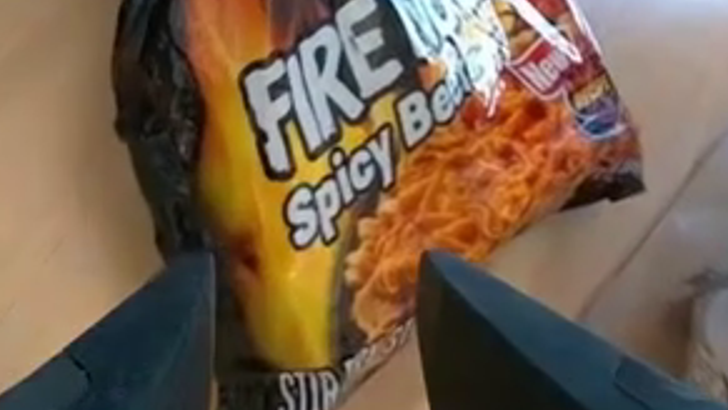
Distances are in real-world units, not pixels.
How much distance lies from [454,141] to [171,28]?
0.061 metres

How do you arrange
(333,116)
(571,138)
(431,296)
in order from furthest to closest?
(571,138) > (333,116) > (431,296)

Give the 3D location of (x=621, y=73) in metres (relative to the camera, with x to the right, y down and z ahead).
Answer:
(0.082, -0.043, 0.276)

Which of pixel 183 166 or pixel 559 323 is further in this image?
pixel 183 166

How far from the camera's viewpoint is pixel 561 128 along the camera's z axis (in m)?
0.187

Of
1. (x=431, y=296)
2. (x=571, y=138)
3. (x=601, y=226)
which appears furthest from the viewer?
(x=601, y=226)

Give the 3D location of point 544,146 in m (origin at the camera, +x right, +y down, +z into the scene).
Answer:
(0.038, -0.013, 0.184)

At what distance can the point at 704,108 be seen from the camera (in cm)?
29.5

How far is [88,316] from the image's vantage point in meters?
0.162

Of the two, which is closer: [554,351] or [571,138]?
[554,351]

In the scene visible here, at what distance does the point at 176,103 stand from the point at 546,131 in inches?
3.21

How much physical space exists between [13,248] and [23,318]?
0.014 metres

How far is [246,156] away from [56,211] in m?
0.046

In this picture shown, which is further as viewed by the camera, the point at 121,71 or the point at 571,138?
the point at 571,138

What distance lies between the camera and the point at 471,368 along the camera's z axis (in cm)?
9.0

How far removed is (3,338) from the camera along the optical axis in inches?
5.96

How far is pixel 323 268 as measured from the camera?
15.4 cm

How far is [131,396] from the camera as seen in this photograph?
2.58 inches

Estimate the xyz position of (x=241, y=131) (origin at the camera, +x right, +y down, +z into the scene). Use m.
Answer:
(-0.023, -0.014, 0.149)

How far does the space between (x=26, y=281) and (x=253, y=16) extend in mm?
70

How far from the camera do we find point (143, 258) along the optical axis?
171 millimetres

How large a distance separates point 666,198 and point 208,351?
21.0cm

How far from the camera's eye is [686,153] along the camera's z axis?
28.3cm
